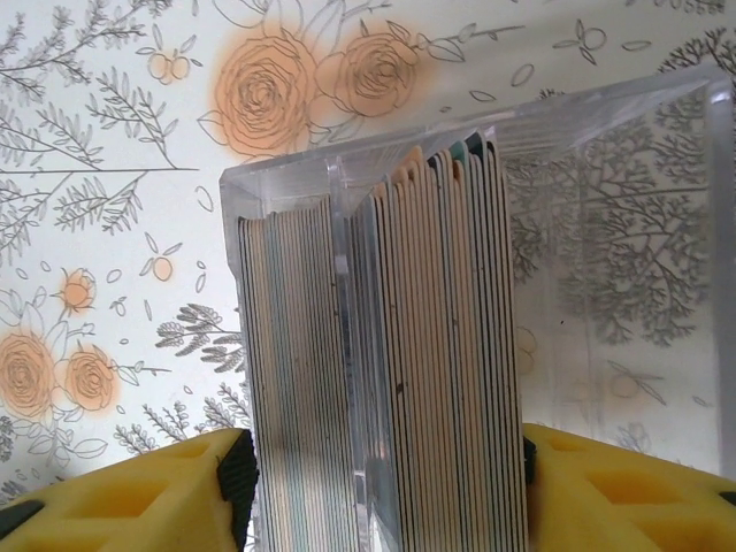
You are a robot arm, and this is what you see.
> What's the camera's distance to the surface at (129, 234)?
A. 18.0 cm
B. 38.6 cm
A
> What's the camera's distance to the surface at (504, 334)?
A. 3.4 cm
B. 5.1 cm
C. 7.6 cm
C
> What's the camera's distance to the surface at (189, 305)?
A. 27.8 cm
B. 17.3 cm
B
